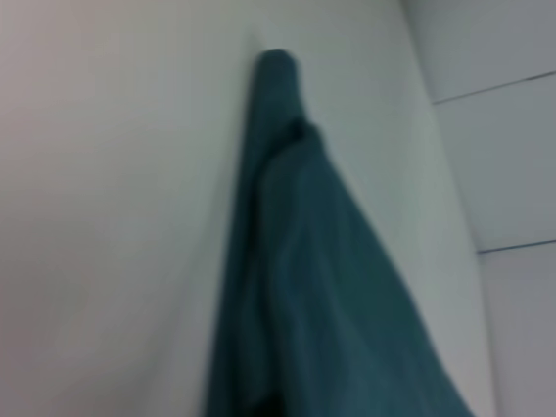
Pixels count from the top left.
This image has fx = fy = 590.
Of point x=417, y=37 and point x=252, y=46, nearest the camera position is point x=252, y=46.
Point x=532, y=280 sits 45 inches from the camera.
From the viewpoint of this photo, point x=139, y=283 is 7 inches away.
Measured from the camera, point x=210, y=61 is 10 inches away.
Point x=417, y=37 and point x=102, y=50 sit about 32 inches from each other.
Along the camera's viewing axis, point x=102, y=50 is 7 inches out.
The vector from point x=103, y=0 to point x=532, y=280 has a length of 43 inches.
